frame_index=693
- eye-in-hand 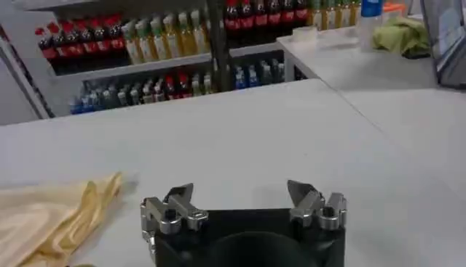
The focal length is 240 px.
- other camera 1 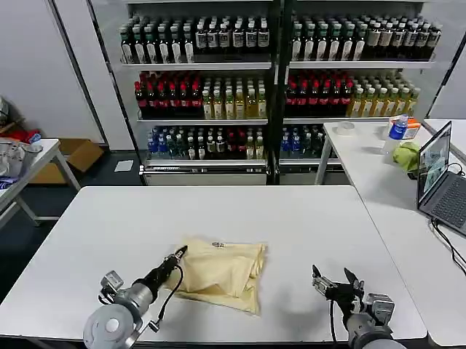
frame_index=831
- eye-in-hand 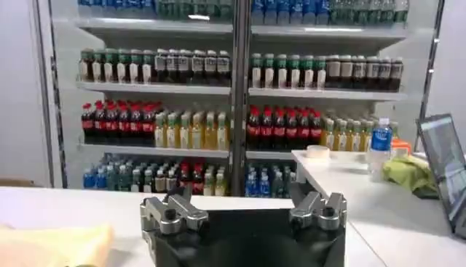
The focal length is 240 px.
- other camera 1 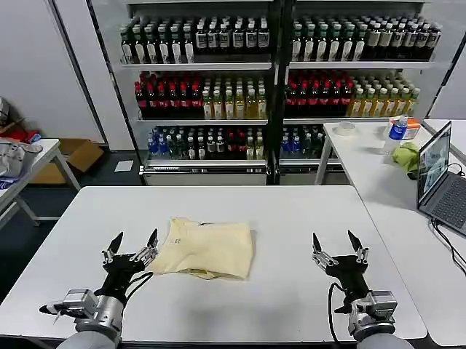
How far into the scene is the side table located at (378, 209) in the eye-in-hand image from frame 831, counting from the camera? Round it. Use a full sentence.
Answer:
From the lens, the side table located at (378, 209) in the eye-in-hand image from frame 831 is about 61 centimeters away.
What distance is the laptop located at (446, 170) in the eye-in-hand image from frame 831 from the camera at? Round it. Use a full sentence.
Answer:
The depth of the laptop located at (446, 170) in the eye-in-hand image from frame 831 is 58 centimeters.
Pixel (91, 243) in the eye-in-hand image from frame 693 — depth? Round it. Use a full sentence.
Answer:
The camera sees pixel (91, 243) in the eye-in-hand image from frame 693 at a depth of 28 centimeters.
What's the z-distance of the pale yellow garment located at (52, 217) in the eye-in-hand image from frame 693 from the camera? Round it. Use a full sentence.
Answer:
The distance from the camera to the pale yellow garment located at (52, 217) in the eye-in-hand image from frame 693 comes out to 30 centimeters.
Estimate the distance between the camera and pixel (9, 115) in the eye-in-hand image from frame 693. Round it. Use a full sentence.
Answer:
The photo places pixel (9, 115) in the eye-in-hand image from frame 693 at a depth of 207 centimeters.
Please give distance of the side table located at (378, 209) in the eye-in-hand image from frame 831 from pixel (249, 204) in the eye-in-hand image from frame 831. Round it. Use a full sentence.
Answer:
Pixel (249, 204) in the eye-in-hand image from frame 831 lies at a distance from the side table located at (378, 209) in the eye-in-hand image from frame 831 of about 33 centimeters.
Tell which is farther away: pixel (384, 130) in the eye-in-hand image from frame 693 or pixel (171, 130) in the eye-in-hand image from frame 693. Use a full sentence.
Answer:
Depth comparison of pixel (384, 130) in the eye-in-hand image from frame 693 and pixel (171, 130) in the eye-in-hand image from frame 693: the farther is pixel (171, 130) in the eye-in-hand image from frame 693.
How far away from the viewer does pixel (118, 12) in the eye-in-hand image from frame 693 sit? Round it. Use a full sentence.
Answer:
The camera is separated from pixel (118, 12) in the eye-in-hand image from frame 693 by 143 centimeters.
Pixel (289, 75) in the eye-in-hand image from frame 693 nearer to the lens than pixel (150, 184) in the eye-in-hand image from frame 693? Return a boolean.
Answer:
false
